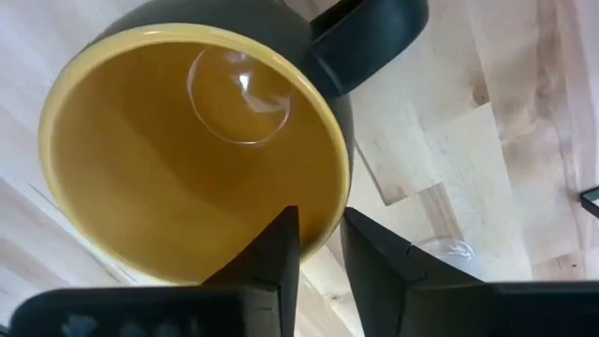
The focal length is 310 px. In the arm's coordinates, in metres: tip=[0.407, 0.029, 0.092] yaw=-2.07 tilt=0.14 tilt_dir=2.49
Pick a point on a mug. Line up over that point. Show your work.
Mug: pixel (201, 201)
Where the gripper would land: (328, 219)
Offset right in the image ≈ -0.058 m
Offset up in the image ≈ -0.017 m (as if seen from straight overhead; perspective puts the point's pixel above the landing spot)
Image right, in the arm's axes = (cos(yaw), sin(yaw)) = (cos(-2.07), sin(-2.07)) = (-0.479, -0.878)
Image up, in the arm's axes = (-sin(yaw), cos(yaw)) = (0.878, -0.479)
Move = offset right × image right + offset up × image up = -0.058 × (-0.479, -0.878) + (-0.017) × (0.878, -0.479) = (0.013, 0.059) m
Target = tip + move = (0.407, 0.029) + (0.013, 0.059) = (0.420, 0.088) m
Distance to move = √(0.013² + 0.059²) = 0.060 m
Lined up to begin with (within 0.02 m)? 0.060 ≥ 0.02, so no
